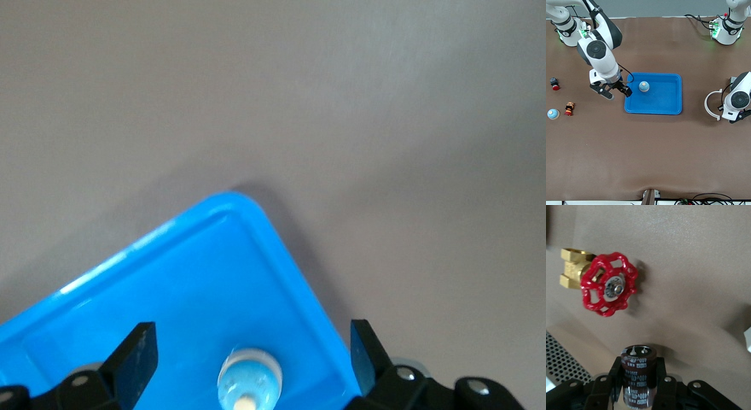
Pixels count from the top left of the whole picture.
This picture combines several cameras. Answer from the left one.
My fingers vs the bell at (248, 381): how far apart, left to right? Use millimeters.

12 to the left

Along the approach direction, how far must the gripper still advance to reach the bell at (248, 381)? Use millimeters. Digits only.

129

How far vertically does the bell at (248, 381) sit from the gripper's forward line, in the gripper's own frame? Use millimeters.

119 down

